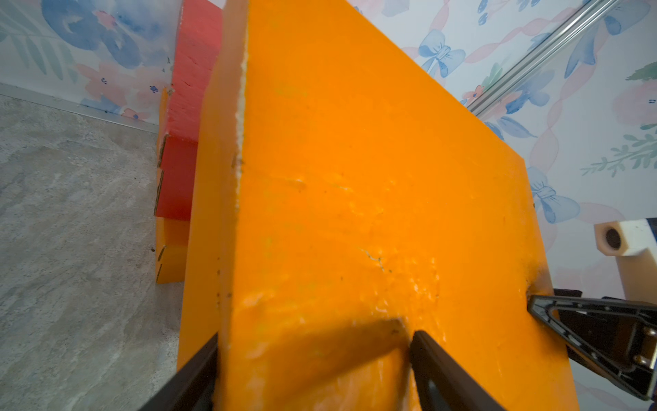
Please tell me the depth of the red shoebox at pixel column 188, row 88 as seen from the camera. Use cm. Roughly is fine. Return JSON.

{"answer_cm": 21}

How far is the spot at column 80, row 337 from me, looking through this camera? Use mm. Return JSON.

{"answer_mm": 254}

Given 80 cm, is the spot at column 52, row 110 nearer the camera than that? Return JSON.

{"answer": true}

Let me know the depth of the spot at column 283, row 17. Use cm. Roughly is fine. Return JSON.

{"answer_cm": 8}

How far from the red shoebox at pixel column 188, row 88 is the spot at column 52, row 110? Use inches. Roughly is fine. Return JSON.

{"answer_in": 13}

